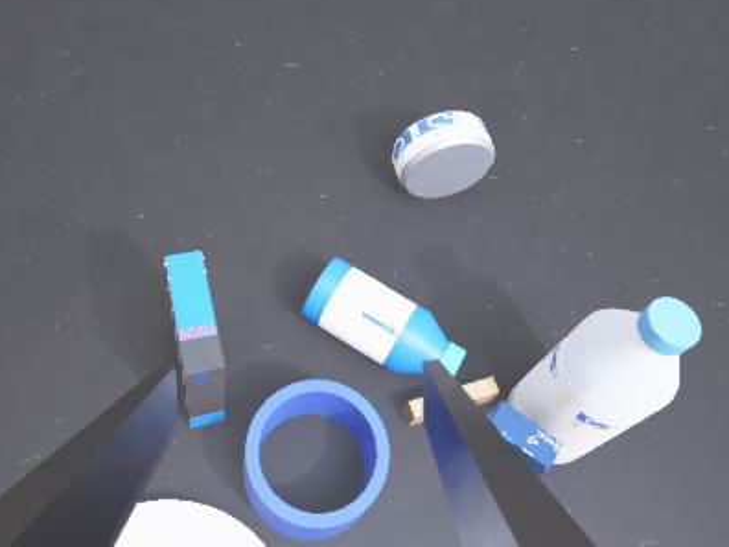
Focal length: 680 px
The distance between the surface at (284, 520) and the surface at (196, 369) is 11cm.
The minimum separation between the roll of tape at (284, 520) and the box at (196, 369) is 2cm.
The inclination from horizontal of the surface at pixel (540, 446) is 1 degree.
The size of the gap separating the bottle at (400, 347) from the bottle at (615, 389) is 5cm.
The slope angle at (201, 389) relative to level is 90 degrees.
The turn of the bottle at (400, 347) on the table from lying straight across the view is 30 degrees.
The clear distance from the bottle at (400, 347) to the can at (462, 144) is 10cm.
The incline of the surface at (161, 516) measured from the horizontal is 26 degrees.
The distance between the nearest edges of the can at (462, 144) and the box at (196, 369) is 20cm.
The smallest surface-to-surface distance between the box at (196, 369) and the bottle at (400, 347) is 7cm.
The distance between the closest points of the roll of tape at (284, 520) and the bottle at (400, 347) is 4cm.
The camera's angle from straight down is 30 degrees.
